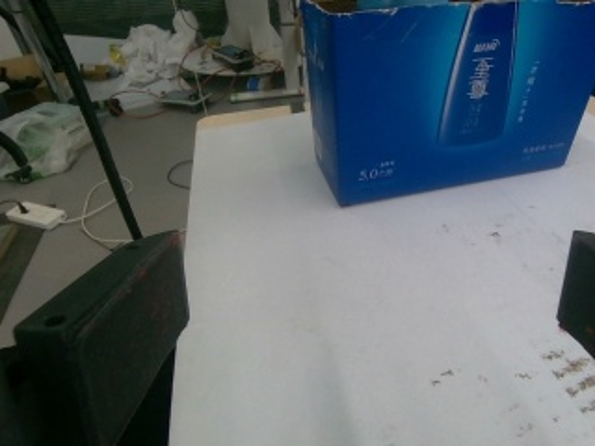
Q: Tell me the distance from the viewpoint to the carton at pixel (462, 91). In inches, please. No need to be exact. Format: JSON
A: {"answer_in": 13}
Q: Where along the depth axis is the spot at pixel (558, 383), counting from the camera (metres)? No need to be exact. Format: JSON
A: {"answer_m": 0.22}
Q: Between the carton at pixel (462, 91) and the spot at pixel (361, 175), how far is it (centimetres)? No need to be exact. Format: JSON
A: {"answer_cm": 11}
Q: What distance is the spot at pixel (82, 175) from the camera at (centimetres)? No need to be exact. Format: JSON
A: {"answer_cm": 237}
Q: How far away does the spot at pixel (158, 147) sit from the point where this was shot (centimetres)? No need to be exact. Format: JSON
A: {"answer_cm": 247}
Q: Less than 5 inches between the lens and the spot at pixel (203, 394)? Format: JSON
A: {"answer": false}
